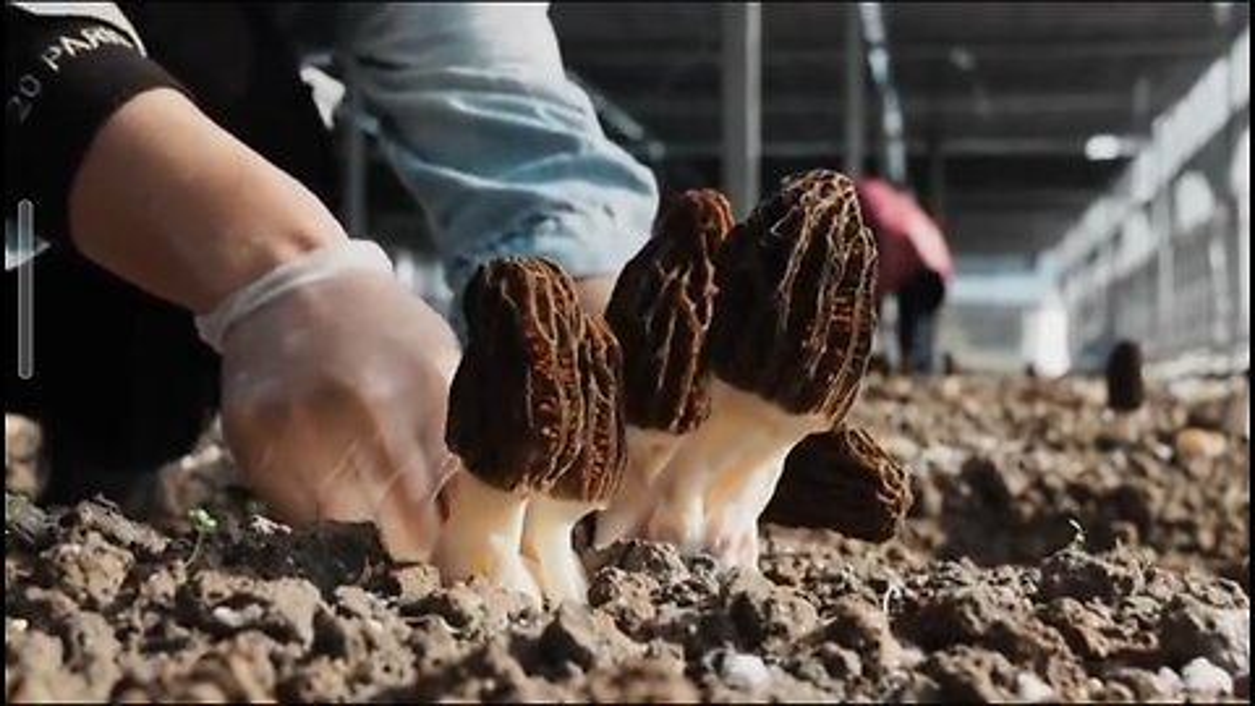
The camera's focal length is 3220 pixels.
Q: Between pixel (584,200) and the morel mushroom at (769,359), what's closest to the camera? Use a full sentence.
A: When pixel (584,200) and the morel mushroom at (769,359) are compared by distance to the camera, the closer is the morel mushroom at (769,359).
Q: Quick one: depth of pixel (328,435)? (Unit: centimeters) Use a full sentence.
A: From where the picture was taken, pixel (328,435) is about 101.7 centimeters away.
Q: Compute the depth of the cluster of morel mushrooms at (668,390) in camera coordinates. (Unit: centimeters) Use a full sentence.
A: The camera sees the cluster of morel mushrooms at (668,390) at a depth of 97.7 centimeters.
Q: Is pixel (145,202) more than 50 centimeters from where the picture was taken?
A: Yes
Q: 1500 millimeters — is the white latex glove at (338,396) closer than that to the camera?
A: Yes
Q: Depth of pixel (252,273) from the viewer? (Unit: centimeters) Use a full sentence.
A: From where the picture was taken, pixel (252,273) is about 105.1 centimeters away.
